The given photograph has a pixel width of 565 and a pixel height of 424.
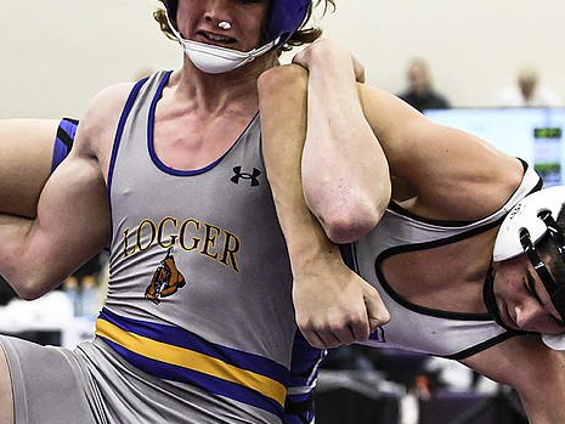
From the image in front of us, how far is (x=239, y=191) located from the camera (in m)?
2.83

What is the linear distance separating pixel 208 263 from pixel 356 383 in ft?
19.7

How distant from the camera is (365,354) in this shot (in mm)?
10031

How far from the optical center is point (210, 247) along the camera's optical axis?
2.83 meters

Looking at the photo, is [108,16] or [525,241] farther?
[108,16]

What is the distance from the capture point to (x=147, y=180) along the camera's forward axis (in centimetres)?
288

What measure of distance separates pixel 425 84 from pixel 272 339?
34.2 ft

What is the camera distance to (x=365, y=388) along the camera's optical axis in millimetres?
8733

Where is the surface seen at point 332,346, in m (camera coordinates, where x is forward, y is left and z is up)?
(2.66, -0.08, -0.21)

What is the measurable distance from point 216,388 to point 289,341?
0.54ft

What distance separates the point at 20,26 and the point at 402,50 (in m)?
3.16

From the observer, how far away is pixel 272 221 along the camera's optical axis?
2847 mm

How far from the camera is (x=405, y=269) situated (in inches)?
112

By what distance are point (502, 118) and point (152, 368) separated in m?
4.92

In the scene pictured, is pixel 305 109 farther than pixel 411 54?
No

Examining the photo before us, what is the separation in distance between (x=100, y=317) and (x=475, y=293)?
2.11 feet

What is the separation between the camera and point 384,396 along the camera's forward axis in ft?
30.4

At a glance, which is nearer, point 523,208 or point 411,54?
point 523,208

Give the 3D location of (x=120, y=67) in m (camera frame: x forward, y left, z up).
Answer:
(14.29, 1.32, 1.18)

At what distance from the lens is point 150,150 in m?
2.91

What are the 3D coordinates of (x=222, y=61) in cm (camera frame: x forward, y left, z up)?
(283, 10, 24)
